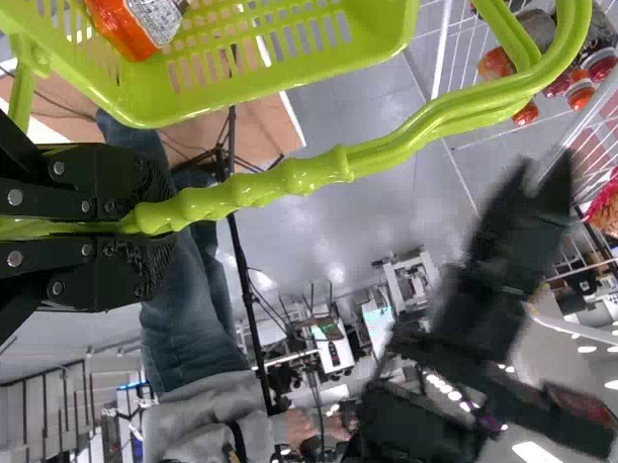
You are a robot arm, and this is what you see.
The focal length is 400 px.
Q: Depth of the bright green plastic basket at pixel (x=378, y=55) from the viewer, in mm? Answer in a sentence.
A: The distance between the lens and the bright green plastic basket at pixel (x=378, y=55) is 345 millimeters.
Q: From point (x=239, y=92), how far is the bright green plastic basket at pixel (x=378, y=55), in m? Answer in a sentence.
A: Taking depth into account, point (x=239, y=92) and the bright green plastic basket at pixel (x=378, y=55) are 0.132 meters apart.
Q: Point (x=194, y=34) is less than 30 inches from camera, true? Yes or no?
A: yes
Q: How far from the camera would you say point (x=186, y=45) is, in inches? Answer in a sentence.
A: Point (x=186, y=45) is at a depth of 14.8 inches.
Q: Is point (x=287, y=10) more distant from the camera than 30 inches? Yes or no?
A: no
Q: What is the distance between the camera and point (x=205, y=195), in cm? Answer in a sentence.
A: Seen from the camera, point (x=205, y=195) lies at a depth of 17.8 centimeters.
